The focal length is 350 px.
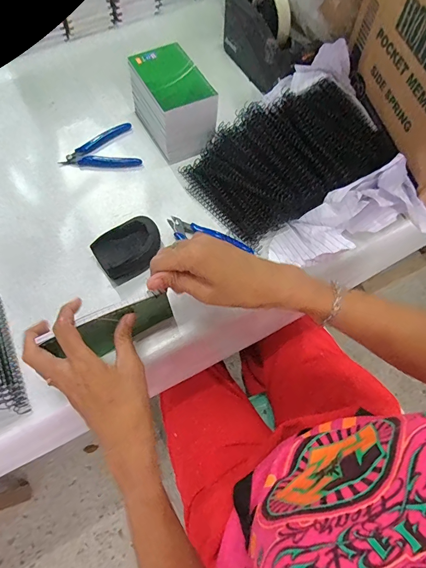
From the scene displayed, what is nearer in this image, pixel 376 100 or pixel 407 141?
pixel 407 141

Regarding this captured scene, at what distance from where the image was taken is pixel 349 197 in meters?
0.445

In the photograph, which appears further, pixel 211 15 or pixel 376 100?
pixel 211 15

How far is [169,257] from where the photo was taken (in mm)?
334

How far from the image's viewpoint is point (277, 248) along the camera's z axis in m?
0.465

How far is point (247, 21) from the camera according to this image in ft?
1.795

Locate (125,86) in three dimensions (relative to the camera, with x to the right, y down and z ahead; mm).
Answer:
(-146, -328, 586)

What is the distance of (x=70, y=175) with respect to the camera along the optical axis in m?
0.510

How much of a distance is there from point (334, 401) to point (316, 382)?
37 millimetres

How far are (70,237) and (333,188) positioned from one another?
0.352m

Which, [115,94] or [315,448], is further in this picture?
[115,94]

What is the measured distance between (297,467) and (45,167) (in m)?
0.515

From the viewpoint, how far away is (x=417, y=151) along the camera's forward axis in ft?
1.435

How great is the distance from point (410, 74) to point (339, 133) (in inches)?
3.84

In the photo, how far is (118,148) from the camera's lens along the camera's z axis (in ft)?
1.749

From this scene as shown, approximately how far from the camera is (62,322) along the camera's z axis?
12.84 inches

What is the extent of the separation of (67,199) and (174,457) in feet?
1.366

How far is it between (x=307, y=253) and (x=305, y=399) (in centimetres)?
23.8

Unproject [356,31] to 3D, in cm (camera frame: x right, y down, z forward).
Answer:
(20.8, -36.7, 51.1)

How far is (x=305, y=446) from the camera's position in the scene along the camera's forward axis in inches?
15.21

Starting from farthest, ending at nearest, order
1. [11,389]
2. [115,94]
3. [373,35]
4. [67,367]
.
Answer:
[115,94] > [373,35] > [11,389] > [67,367]

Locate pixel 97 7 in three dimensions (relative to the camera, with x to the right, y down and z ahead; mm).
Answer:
(-204, -491, 624)

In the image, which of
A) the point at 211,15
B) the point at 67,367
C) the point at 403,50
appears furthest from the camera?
the point at 211,15
